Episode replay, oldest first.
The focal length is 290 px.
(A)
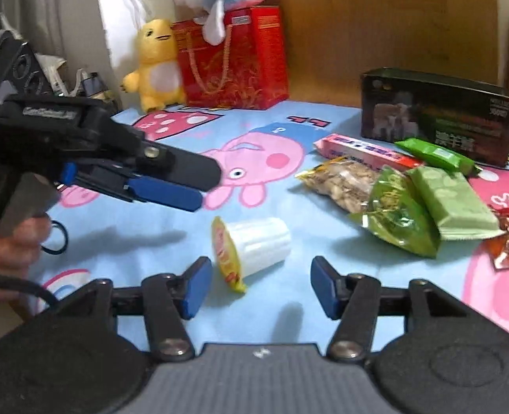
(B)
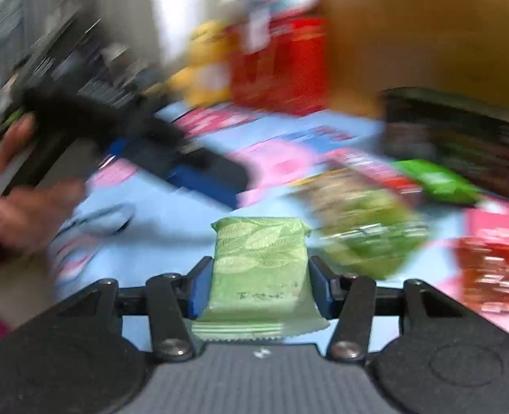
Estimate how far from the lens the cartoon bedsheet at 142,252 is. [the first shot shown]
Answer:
8.9 inches
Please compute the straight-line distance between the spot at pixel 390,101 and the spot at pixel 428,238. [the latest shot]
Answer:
7.3 inches
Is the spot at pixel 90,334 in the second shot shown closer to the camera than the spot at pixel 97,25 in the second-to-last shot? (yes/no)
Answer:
yes
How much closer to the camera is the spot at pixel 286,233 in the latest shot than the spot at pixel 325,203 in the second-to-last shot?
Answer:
4.0 inches
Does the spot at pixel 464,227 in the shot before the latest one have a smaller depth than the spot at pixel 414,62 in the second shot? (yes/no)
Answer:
yes
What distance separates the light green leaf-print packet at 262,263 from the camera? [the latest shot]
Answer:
5.1 inches
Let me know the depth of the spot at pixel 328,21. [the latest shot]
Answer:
19.3 inches
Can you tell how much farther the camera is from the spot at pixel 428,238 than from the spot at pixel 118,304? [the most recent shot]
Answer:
4.9 inches
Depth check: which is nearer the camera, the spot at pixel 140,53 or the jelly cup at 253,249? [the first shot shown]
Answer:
the jelly cup at 253,249
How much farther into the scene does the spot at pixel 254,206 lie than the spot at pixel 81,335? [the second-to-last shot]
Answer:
7.8 inches
